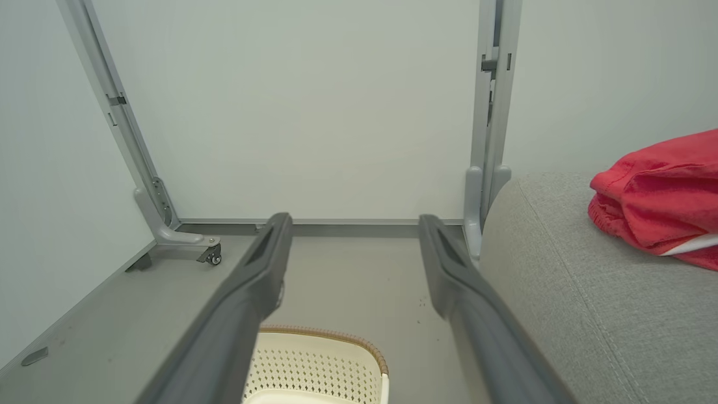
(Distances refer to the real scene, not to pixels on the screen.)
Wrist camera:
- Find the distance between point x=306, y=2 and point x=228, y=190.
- about 58.4 cm
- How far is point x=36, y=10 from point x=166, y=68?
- about 28.0 cm
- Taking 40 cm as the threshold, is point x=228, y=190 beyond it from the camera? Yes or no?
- yes
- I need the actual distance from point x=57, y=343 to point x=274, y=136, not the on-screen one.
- about 75.8 cm
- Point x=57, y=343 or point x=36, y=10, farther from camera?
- point x=57, y=343
